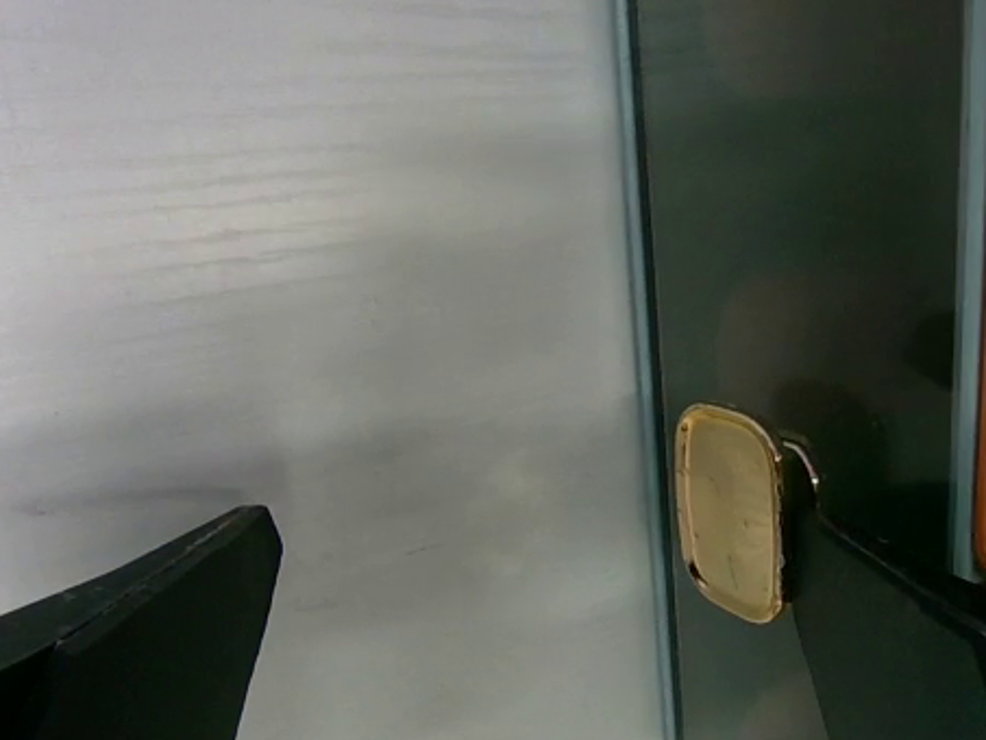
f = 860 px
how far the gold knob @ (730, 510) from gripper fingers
approx. 0.036 m
